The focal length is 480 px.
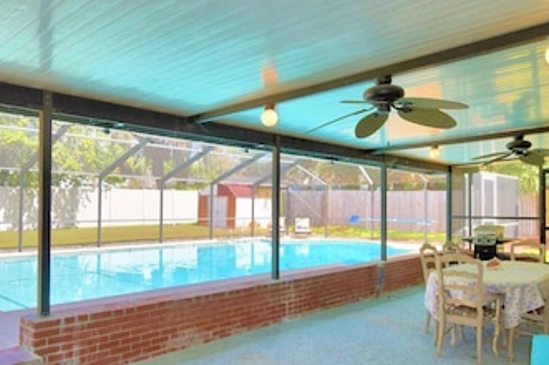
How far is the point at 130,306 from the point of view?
4397 millimetres

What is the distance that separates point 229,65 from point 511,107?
129 inches

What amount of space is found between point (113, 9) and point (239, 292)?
3540mm

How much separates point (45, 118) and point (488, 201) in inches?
383

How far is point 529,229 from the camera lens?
997 cm

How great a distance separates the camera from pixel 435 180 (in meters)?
14.7

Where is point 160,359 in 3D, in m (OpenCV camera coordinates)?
(-1.10, 1.70, 4.51)

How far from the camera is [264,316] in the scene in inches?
223

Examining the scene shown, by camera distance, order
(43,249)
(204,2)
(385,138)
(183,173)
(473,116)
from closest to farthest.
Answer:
(204,2)
(43,249)
(473,116)
(385,138)
(183,173)

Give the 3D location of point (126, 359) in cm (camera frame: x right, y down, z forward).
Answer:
(-136, 163, 431)

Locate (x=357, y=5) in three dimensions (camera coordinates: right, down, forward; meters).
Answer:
(0.45, -0.95, 2.61)

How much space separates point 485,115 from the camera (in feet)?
18.3

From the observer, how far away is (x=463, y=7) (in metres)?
2.62

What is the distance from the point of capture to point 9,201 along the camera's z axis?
11111mm

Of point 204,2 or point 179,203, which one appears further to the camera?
point 179,203

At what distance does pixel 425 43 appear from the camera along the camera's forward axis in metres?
3.17

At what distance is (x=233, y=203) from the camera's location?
51.5 ft

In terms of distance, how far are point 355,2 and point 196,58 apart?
1307 millimetres

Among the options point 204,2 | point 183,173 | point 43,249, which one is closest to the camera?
point 204,2

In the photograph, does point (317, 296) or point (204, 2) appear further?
point (317, 296)

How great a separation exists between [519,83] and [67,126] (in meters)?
6.96

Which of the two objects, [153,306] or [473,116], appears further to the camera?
[473,116]

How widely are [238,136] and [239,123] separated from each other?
0.66 feet
